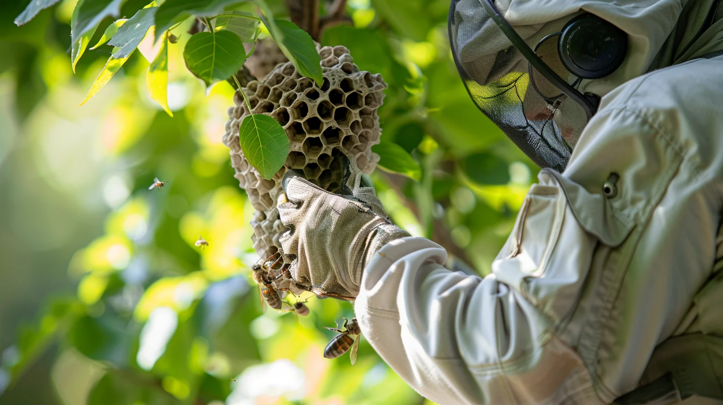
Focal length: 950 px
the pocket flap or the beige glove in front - the pocket flap
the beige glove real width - 10.3cm
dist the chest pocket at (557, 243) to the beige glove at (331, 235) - 21.3cm
